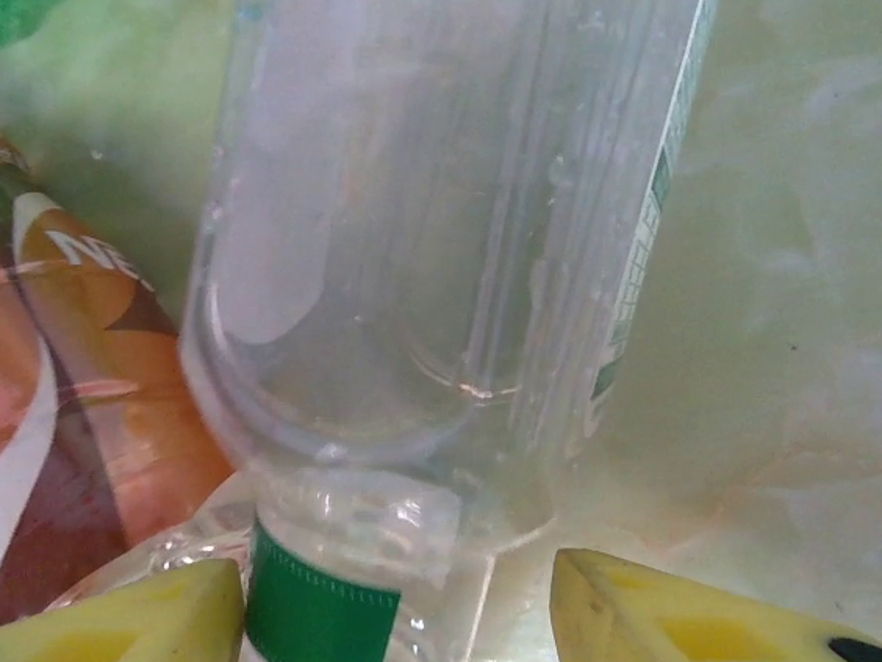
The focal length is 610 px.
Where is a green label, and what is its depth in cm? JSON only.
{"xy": [321, 626], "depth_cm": 8.4}
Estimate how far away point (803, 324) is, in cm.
9.7
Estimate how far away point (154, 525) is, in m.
0.09
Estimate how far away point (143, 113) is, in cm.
16.1
